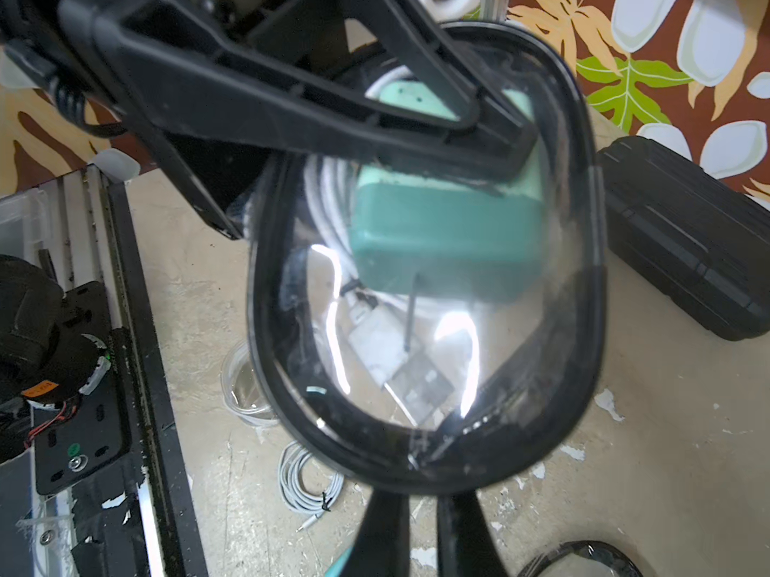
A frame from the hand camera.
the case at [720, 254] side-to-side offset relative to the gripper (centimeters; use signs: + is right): 32
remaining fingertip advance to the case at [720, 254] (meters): 0.28
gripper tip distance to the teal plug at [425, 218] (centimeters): 6
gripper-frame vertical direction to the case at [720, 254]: down
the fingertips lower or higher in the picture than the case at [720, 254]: lower
